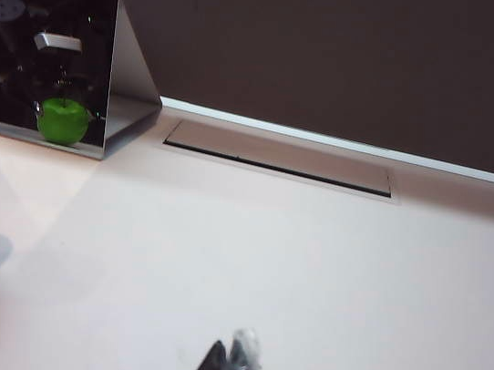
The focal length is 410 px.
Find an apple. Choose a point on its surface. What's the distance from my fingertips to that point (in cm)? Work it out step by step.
Where the fingertips would meet: pixel (230, 348), depth ≈ 9.6 cm
Apple: pixel (64, 119), depth ≈ 57.1 cm
Ahead = object depth - fingertip depth = 57.1 - 9.6 = 47.5 cm
Right of the fingertips ≈ -27.1 cm
Down from the fingertips ≈ -13.0 cm
Total distance = √(ahead² + right² + down²) = √(47.5² + (-27.1)² + (-13.0)²) = 56.2 cm
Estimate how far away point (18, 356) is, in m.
0.336
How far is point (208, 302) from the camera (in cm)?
41.7
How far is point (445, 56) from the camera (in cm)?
65.1
